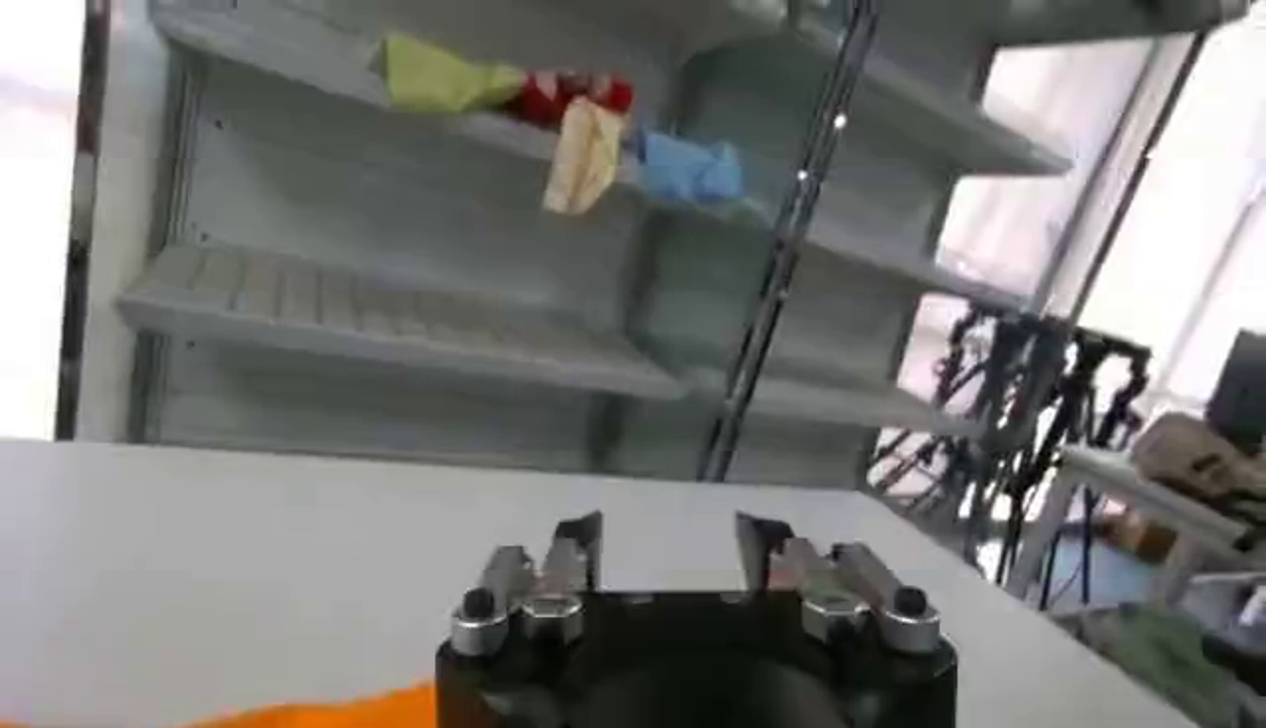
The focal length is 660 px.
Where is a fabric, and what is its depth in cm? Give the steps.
Pixel: (438, 84)
Edges: (386, 66), (503, 102)
Apparent span = √((503 - 386)² + (102 - 66)²) = 122 px
True span ≈ 16.0 cm
Distance = focal length × true span / apparent span = 660 × 16.0 / 122 = 86.6 cm
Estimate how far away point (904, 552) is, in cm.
63.6
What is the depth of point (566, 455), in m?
1.59
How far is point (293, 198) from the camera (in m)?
1.19
